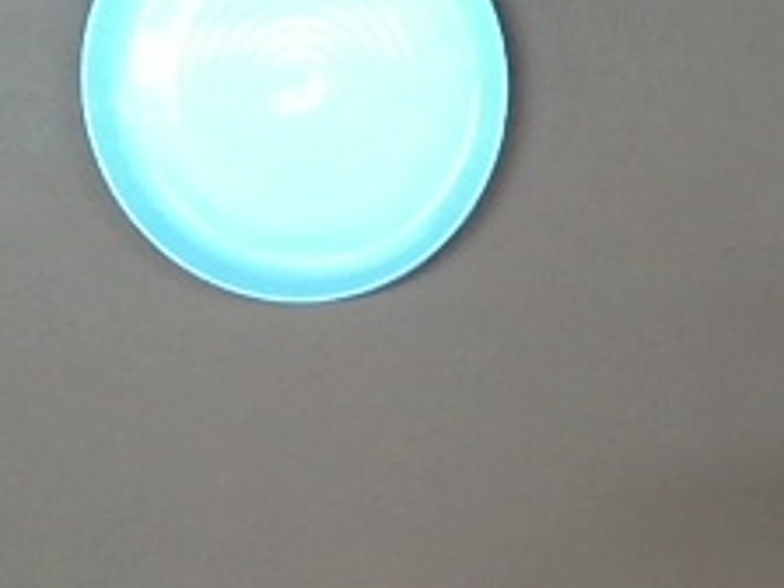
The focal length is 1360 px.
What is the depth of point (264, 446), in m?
0.636
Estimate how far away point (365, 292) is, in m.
0.620
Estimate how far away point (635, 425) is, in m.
0.628
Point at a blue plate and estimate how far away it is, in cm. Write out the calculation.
Pixel: (288, 36)
Opposite edges: (82, 84), (505, 84)
Apparent size = 505 - 82 = 423 px
Actual size: about 18.4 cm
Depth = focal length * actual size / apparent size = 1360 * 18.4 / 423 = 59.2 cm
